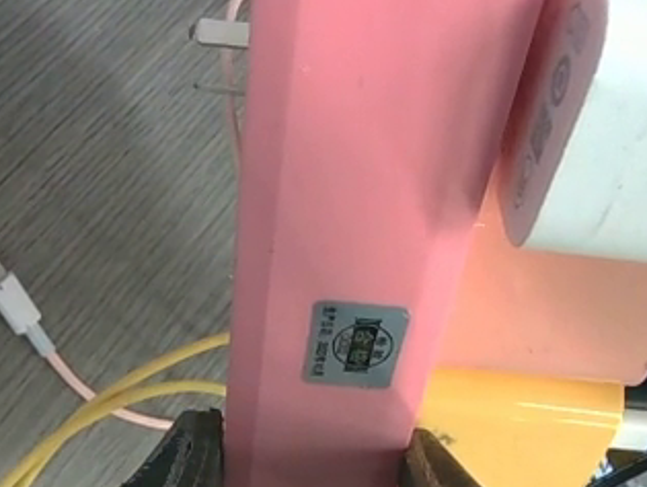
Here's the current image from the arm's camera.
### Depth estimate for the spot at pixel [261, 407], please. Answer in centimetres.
12.2 cm

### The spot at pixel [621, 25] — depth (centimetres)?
7.7 cm

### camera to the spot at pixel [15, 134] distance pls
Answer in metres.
0.218 m

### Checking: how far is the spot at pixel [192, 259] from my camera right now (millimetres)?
254 mm

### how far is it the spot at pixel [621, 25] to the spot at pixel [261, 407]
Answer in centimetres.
7.3 cm

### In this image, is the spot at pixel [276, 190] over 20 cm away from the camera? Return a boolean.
False

